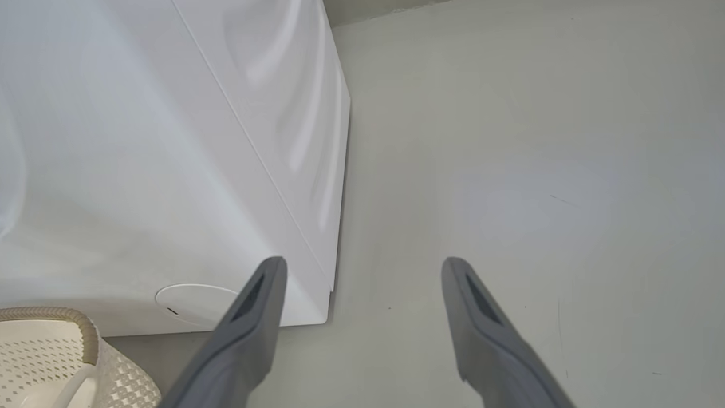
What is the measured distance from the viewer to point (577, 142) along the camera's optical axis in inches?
18.98

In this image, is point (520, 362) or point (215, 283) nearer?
point (520, 362)

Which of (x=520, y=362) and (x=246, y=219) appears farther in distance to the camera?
(x=246, y=219)

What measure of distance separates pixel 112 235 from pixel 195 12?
0.17 metres

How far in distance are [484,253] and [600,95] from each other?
28.6 centimetres

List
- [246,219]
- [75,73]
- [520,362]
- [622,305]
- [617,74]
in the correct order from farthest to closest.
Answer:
1. [617,74]
2. [622,305]
3. [246,219]
4. [75,73]
5. [520,362]

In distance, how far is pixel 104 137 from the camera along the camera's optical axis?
8.15 inches

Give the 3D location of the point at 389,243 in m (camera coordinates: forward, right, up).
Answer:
(0.461, 0.032, -0.047)

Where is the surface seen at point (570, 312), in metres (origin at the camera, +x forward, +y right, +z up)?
(0.364, 0.192, -0.100)

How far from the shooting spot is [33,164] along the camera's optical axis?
0.22 meters

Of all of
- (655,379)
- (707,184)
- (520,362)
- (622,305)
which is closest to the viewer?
(520,362)

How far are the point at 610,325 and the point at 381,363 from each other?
0.21 meters

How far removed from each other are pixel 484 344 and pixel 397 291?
34.7 cm

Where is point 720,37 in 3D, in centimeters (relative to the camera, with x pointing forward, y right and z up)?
(53.1, 49.4, 22.9)

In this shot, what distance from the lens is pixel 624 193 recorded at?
42.4 cm

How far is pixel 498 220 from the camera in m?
0.44

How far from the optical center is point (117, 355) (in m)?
0.35

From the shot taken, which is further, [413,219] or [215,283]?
[413,219]

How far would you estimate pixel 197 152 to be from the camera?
0.22 meters

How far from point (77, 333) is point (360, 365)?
0.902 feet

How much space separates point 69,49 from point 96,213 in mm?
130

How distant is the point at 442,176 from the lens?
504 mm

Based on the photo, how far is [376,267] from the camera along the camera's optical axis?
1.462ft
